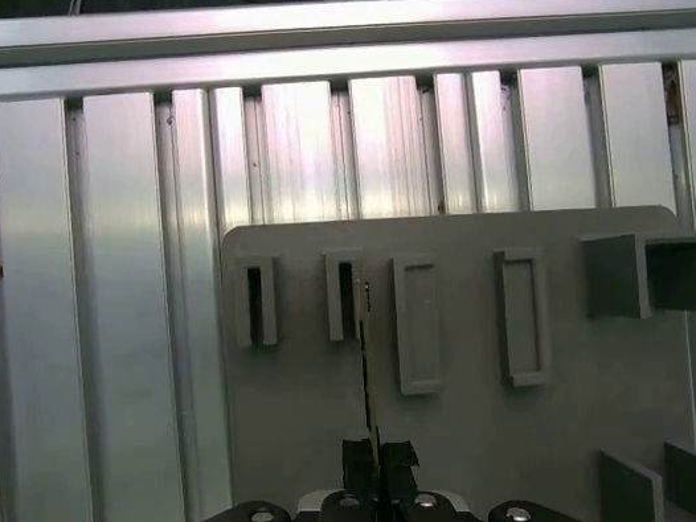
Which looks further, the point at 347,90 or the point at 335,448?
the point at 347,90

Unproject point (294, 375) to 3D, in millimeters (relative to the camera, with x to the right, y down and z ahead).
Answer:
(-23, 49, 225)

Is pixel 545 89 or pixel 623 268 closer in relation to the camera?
pixel 623 268

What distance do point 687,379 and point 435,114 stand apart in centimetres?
16.7

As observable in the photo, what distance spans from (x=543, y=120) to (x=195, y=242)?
0.556 feet

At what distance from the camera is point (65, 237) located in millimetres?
231

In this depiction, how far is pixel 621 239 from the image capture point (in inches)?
8.08

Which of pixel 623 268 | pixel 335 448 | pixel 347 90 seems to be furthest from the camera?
pixel 347 90

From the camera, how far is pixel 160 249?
0.761 feet

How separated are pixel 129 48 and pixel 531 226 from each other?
198 millimetres

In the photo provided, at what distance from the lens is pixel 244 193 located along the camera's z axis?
236 mm

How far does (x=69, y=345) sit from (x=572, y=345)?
22.3cm

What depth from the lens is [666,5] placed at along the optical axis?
9.79 inches

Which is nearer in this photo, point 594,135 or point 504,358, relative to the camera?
point 504,358

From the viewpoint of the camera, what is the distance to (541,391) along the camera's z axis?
0.231m

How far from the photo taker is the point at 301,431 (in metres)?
0.224

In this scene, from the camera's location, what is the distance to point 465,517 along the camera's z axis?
10.9 cm

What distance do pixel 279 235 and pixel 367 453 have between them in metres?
0.109

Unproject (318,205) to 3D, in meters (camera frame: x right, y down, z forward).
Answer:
(-0.013, -0.025, 0.237)

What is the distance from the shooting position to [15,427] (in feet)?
0.741

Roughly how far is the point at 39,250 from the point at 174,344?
73 mm

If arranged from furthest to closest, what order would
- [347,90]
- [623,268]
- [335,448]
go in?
[347,90], [335,448], [623,268]

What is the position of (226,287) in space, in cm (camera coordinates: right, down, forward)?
(-5.1, 1.1, 22.0)
